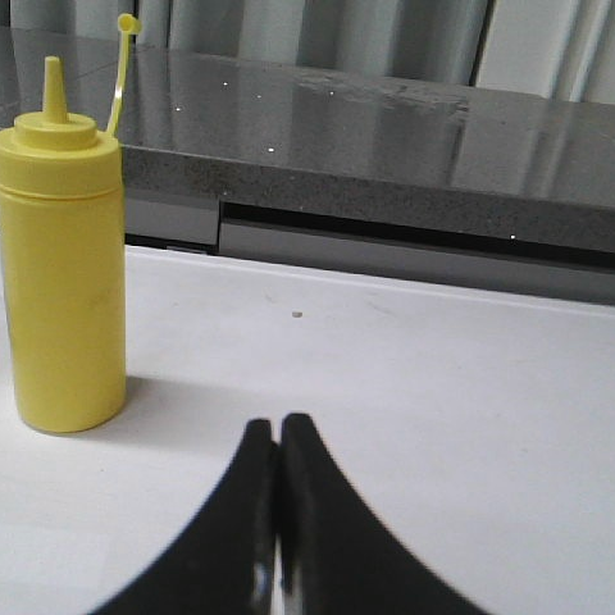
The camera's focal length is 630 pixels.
- How far should the hand move laterally to line up with the yellow bottle at (55, 165) (centimeters)? Answer in a sentence.
- The side offset from the fingertips to the yellow bottle at (55, 165) works out to 10.6 centimeters left.
- how far forward along the tool axis is the yellow bottle at (55, 165) relative to the finger tips
In centimeters, please. Answer in a sentence.
- Ignoring sideways offset, the yellow bottle at (55, 165) is ahead of the fingertips along the gripper's axis by 19.4 centimeters.
- vertical gripper-frame offset to the yellow bottle at (55, 165) (centimeters)? Answer in a sentence.
- The up/down offset of the yellow bottle at (55, 165) from the tool axis, in the gripper frame, is 2.3 centimeters up.
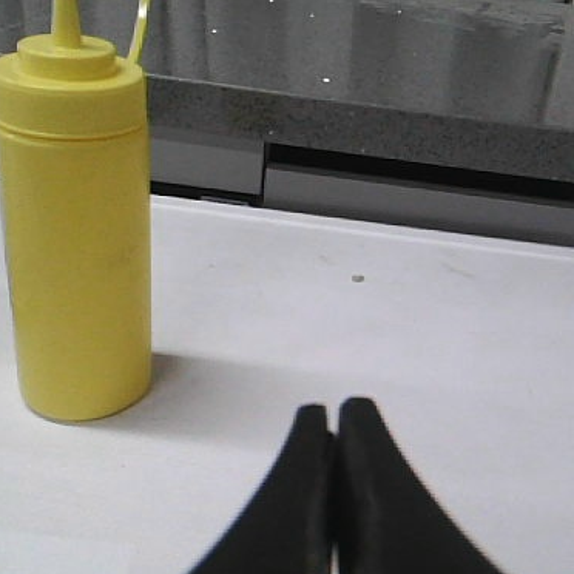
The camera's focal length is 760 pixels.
- How far should the hand move laterally to line up with the yellow bottle at (67, 101) (centimeters)? Answer in a sentence.
- The side offset from the fingertips to the yellow bottle at (67, 101) works out to 10.6 centimeters left.
- how far forward along the tool axis is the yellow bottle at (67, 101) relative to the finger tips
In centimeters, please. Answer in a sentence.
- Ignoring sideways offset, the yellow bottle at (67, 101) is ahead of the fingertips along the gripper's axis by 19.4 centimeters.
- vertical gripper-frame offset to the yellow bottle at (67, 101) (centimeters)? Answer in a sentence.
- The up/down offset of the yellow bottle at (67, 101) from the tool axis, in the gripper frame, is 2.3 centimeters up.
